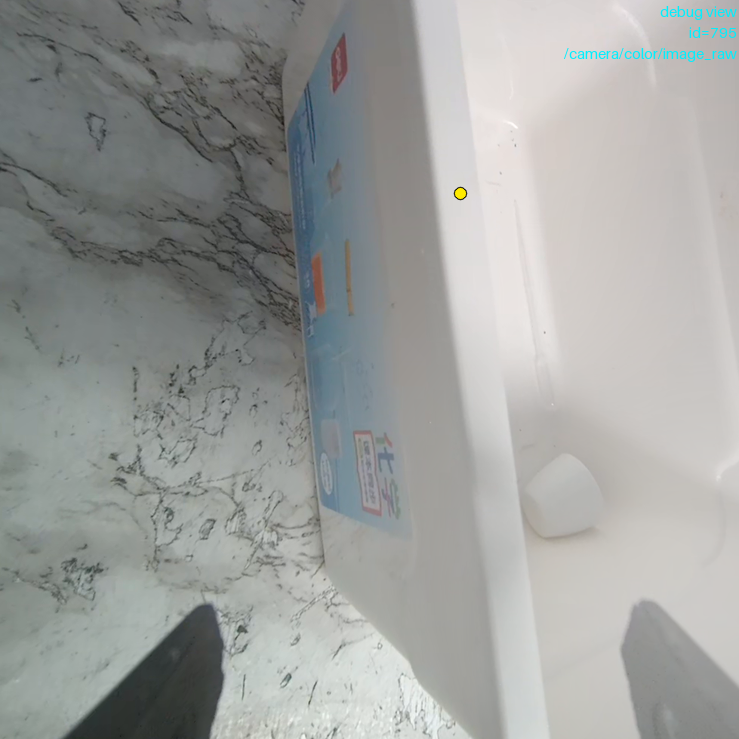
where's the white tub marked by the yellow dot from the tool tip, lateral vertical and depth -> The fingertips need to go 11 mm right, 64 mm up and 59 mm forward.
